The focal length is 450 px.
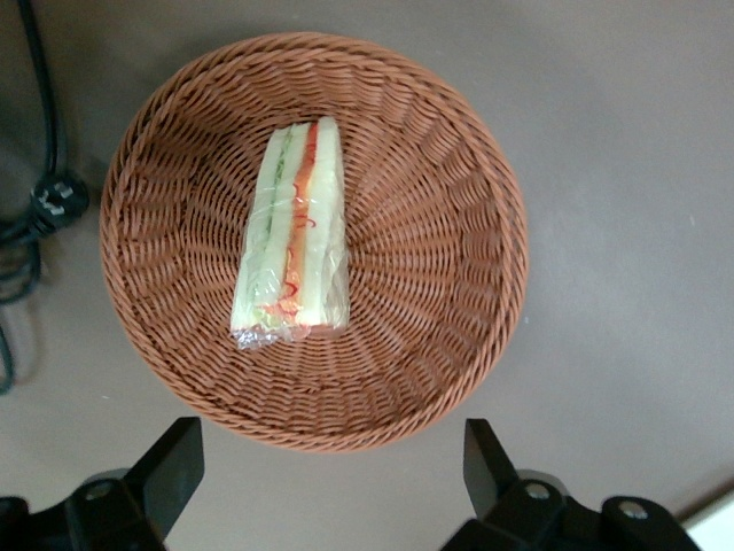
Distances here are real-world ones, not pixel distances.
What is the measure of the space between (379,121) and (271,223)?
4.55 inches

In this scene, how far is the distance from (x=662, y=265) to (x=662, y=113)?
113 mm

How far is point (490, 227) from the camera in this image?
0.978 feet

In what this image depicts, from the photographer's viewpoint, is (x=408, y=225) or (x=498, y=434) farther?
(x=498, y=434)

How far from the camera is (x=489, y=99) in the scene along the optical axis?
1.030ft

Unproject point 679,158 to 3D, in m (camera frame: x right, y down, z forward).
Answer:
(0.223, -0.088, 0.319)

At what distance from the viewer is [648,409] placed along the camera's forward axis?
379mm

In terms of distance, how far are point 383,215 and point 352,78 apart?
95mm

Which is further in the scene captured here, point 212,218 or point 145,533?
point 212,218

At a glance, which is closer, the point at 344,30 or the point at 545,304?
the point at 344,30

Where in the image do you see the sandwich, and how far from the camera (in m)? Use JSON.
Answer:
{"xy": [291, 237], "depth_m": 0.252}

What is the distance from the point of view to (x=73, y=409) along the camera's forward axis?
16.33 inches

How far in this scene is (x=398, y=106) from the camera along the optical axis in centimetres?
28.6

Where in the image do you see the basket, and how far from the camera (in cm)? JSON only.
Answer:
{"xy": [458, 230], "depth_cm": 33.0}

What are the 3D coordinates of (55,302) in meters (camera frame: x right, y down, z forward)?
(-0.272, 0.018, 0.382)

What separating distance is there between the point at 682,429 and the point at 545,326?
0.159 meters

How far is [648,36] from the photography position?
11.69 inches

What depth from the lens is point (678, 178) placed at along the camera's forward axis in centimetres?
32.2

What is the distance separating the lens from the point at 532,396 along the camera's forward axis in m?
0.382
